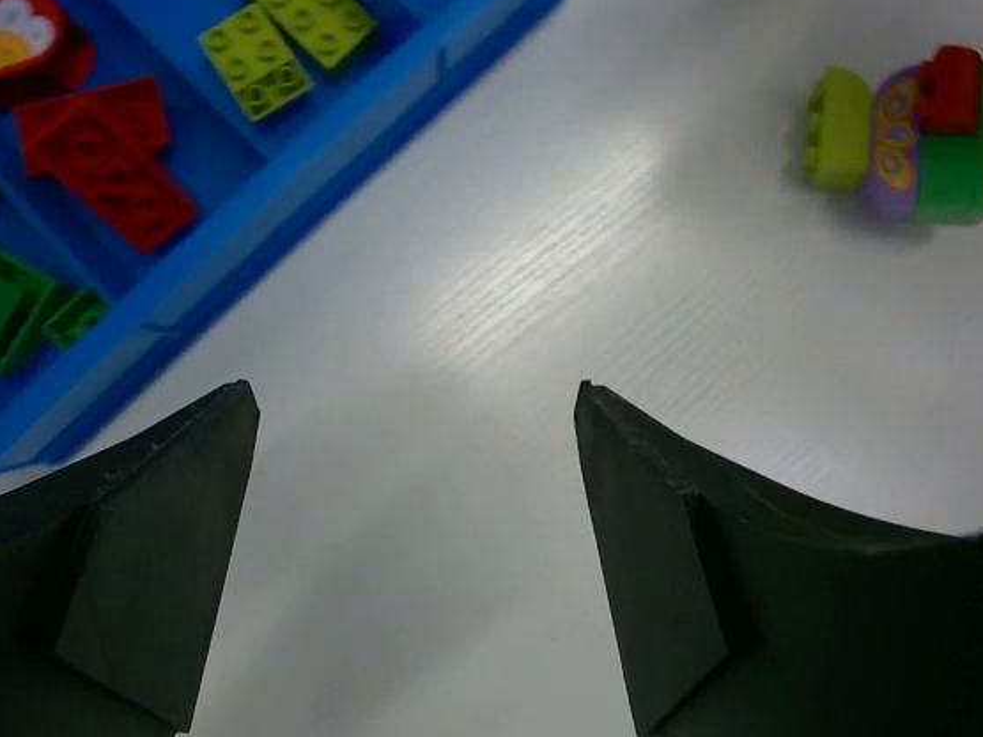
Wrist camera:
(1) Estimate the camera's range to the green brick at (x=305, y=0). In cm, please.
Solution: I'd estimate 31.5 cm.
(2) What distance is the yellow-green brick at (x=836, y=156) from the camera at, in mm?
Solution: Approximately 308 mm.
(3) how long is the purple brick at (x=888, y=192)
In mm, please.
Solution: About 64 mm, I think.
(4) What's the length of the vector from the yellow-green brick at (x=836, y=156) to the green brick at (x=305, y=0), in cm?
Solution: About 25.0 cm.
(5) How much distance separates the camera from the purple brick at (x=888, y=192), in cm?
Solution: Estimated at 29.9 cm.
